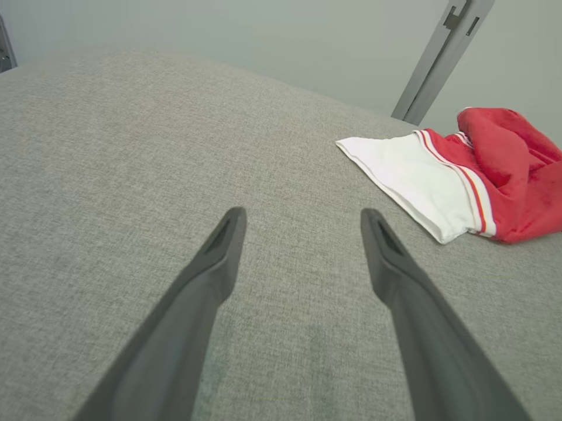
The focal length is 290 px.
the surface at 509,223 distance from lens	220 millimeters
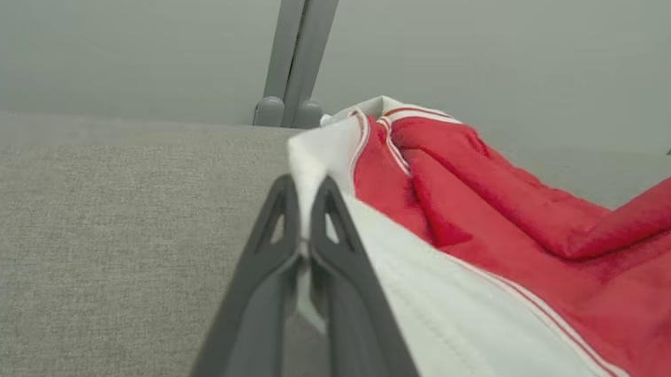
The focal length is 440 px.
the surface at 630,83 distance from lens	874 millimeters
